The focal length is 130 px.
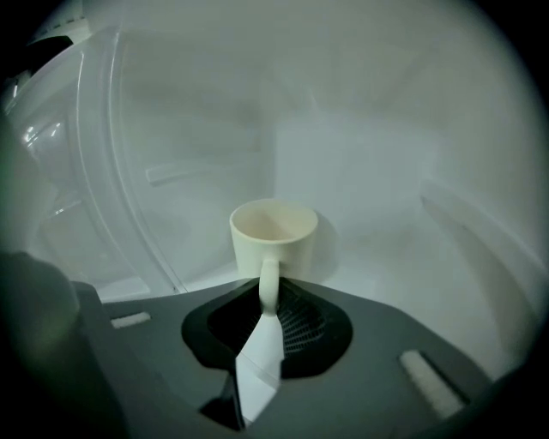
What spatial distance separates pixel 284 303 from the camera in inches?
3.53

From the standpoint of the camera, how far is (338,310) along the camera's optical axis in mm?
55

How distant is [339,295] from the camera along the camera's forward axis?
0.07 m

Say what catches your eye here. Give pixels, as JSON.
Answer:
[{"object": "cream cup", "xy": [273, 237]}]

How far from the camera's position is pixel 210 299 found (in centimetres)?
6.4

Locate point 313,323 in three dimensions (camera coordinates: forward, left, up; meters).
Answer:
(0.058, -0.022, -0.060)

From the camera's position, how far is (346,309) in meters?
0.06

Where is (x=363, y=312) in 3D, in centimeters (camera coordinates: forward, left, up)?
(5.1, -4.7, -5.1)

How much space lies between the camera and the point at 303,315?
0.07 metres

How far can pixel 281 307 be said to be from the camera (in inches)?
3.65

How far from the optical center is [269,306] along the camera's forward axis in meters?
0.09
